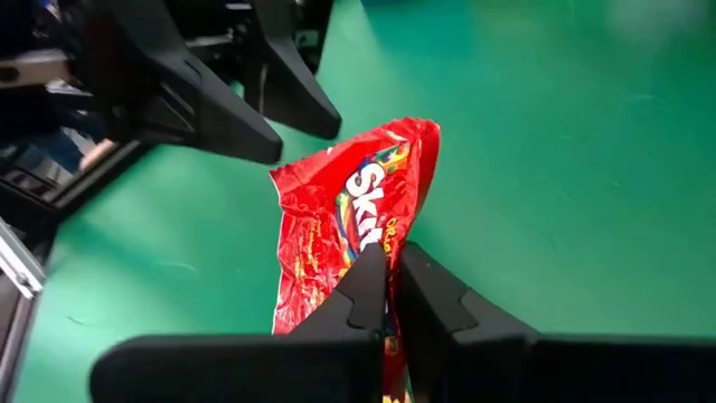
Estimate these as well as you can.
Question: Estimate the distance from the camera to the spot at pixel x=102, y=119. Round it. Answer in a sentence.
Answer: The picture puts the spot at pixel x=102, y=119 at a depth of 14 cm.

Question: I'd like the distance from the camera to the spot at pixel x=133, y=320. Round it. Answer in a sentence.
Answer: The distance between the camera and the spot at pixel x=133, y=320 comes out to 27 cm.

Question: Range to the spot at pixel x=502, y=159? Round it. Answer in a sentence.
Answer: The camera is separated from the spot at pixel x=502, y=159 by 20 cm.

Question: What is the depth value of the spot at pixel x=233, y=49? Round it. Answer in a sentence.
Answer: Measured from the camera, the spot at pixel x=233, y=49 is 19 cm away.

Question: What depth does the camera see the spot at pixel x=573, y=52 at? Round it. Answer in a sentence.
Answer: In this image, the depth of the spot at pixel x=573, y=52 is roughly 23 cm.

Question: What's the depth of the spot at pixel x=680, y=66 in this frame? Round it. Answer in a sentence.
Answer: Along the camera's viewing axis, the spot at pixel x=680, y=66 is 18 cm out.

